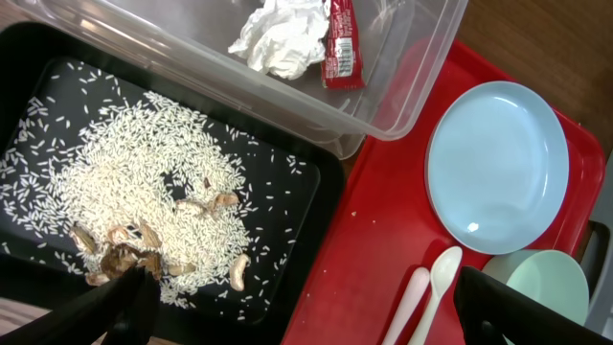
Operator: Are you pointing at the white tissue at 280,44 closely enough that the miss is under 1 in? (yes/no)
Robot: No
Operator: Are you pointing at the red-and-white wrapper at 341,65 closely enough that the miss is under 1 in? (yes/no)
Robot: No
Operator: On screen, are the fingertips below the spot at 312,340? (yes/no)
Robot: No
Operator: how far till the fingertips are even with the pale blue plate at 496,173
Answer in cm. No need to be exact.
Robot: 25 cm
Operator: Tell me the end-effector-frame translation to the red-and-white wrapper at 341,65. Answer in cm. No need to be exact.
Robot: Right by 3 cm, then up by 4 cm, then forward by 22 cm
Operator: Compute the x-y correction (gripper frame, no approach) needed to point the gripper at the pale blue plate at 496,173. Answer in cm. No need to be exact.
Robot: Right by 22 cm, then down by 8 cm
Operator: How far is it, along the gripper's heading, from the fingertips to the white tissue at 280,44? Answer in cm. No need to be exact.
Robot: 21 cm
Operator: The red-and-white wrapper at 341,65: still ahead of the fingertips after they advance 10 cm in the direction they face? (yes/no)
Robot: Yes
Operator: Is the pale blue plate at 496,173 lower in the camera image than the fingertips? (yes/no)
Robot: No
